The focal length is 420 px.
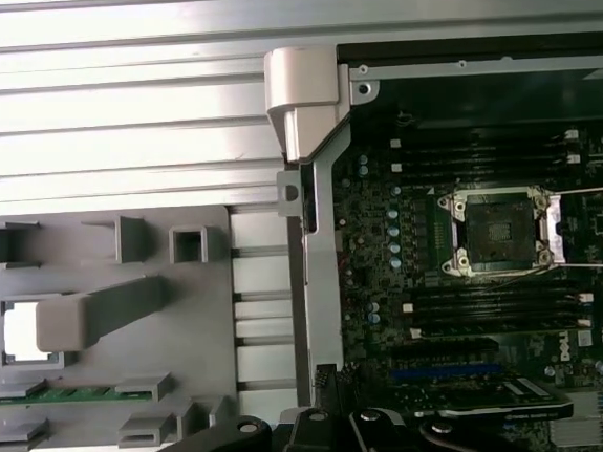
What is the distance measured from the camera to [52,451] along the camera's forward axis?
1.226 feet

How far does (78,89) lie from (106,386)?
0.270 meters

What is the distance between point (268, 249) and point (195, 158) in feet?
0.346

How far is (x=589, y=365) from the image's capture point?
346 mm

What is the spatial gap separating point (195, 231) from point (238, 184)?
0.066 meters

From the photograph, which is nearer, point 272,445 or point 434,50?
point 272,445

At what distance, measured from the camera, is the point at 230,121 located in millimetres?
379

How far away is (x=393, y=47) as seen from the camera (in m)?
0.205

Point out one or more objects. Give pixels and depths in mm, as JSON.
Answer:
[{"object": "bright square", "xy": [17, 336], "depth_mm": 357}, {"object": "fixture", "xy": [195, 315], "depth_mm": 370}, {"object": "metal load plate", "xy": [601, 226], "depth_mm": 350}]

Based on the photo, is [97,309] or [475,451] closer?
[475,451]

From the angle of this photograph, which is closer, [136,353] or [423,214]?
[423,214]

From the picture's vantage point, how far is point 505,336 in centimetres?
34.9

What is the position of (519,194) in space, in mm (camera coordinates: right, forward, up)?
(186, 349, 27)

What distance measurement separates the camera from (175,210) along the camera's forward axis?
0.373 meters

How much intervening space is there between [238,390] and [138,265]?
0.469 ft

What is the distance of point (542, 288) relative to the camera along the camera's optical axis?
13.64 inches

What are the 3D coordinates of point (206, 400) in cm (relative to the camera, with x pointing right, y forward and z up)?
(-8.4, 36.7, -15.4)

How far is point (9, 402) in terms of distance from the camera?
1.138 feet
